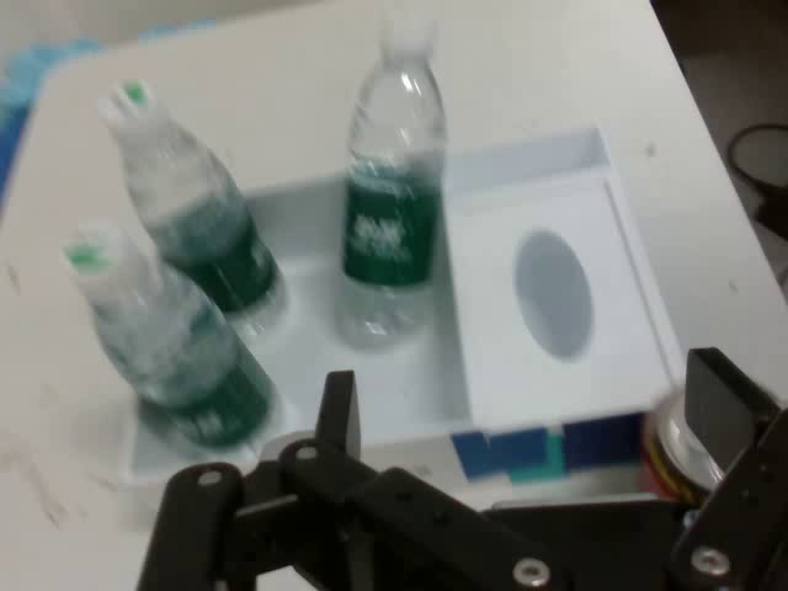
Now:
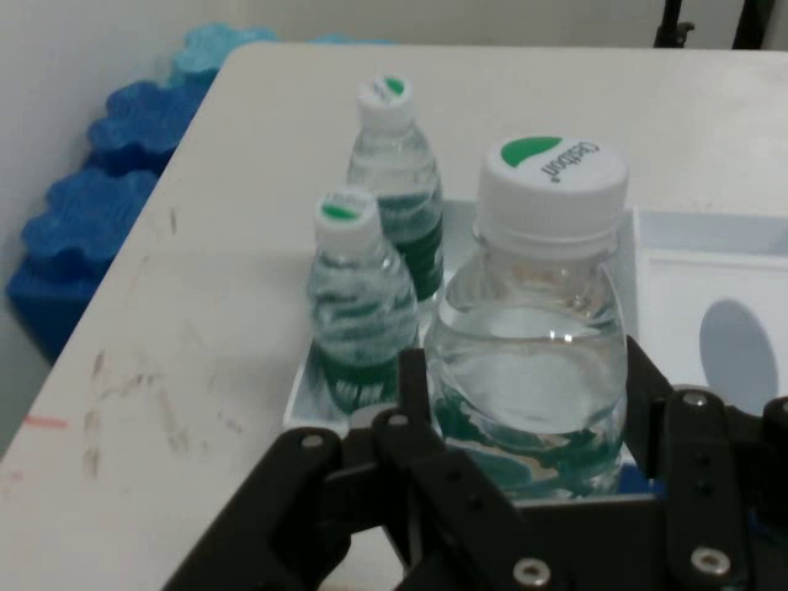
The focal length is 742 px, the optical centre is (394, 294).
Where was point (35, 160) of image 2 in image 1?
out of view
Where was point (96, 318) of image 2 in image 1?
out of view
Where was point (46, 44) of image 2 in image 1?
out of view
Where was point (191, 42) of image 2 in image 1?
[8, 75]
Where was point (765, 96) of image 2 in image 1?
out of view
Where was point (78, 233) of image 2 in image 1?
out of view
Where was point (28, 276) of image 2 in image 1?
out of view
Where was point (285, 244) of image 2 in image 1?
hidden
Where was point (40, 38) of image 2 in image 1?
out of view
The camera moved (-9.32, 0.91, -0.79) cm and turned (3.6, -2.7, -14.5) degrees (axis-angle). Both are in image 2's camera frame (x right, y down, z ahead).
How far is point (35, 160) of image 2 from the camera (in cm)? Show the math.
Same point in image 1: out of view, so can't triangulate
Estimated depth: about 75.1 cm
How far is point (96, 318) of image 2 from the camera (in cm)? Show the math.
Same point in image 1: out of view, so can't triangulate
Estimated depth: about 56.2 cm
